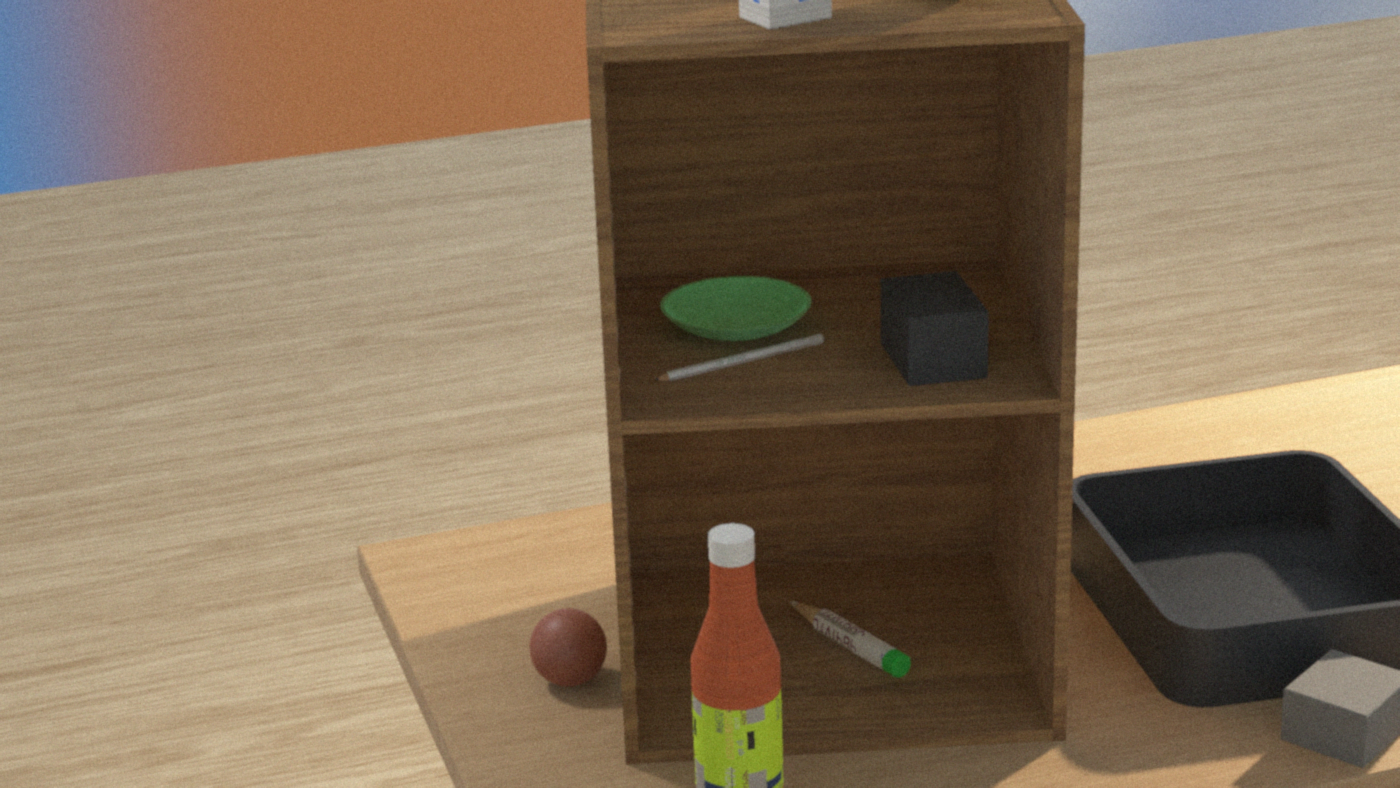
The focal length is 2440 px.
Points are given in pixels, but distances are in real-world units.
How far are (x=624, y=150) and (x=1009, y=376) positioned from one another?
0.370 meters

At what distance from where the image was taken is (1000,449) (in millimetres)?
1967

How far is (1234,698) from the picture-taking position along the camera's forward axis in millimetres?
1823

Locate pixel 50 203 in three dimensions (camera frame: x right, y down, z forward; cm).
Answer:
(-157.3, -46.1, 591.0)

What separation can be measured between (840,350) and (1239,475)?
0.472 metres

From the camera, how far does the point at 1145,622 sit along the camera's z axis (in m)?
1.860

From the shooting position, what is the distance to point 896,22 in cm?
160.0

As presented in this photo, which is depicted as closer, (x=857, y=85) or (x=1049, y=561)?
(x=1049, y=561)

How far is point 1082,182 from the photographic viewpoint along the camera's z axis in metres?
5.779

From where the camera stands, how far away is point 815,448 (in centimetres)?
199.9

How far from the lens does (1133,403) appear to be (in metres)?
4.574

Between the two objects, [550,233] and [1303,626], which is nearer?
[1303,626]

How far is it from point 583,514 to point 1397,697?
0.738 m

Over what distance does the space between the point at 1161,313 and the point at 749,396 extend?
3413 millimetres

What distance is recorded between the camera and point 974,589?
198.7 cm

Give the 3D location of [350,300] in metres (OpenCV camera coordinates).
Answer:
(-0.748, -0.200, 5.225)

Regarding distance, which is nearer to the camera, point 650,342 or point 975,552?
point 650,342
